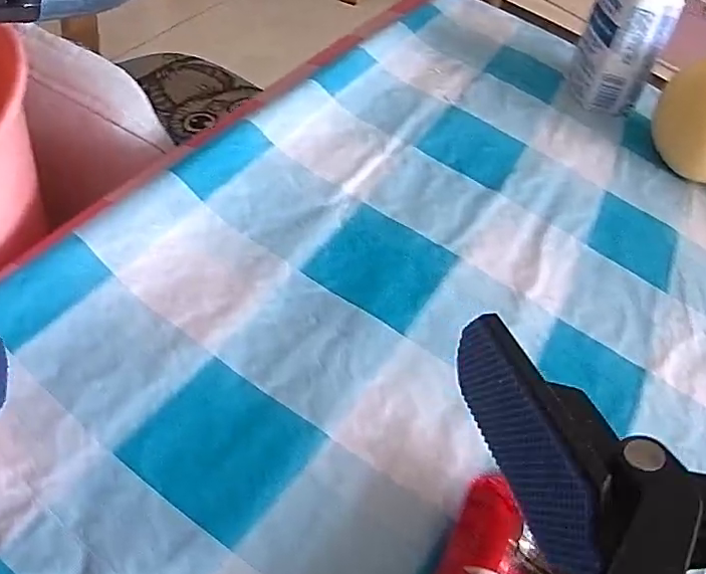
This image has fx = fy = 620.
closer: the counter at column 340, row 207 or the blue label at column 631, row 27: the counter
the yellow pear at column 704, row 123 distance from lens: 33.9 centimeters
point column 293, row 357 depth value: 24.6 centimeters
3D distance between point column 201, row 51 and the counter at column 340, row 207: 99.2 centimeters
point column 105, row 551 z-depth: 18.3 centimeters
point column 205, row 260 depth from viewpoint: 26.5 centimeters
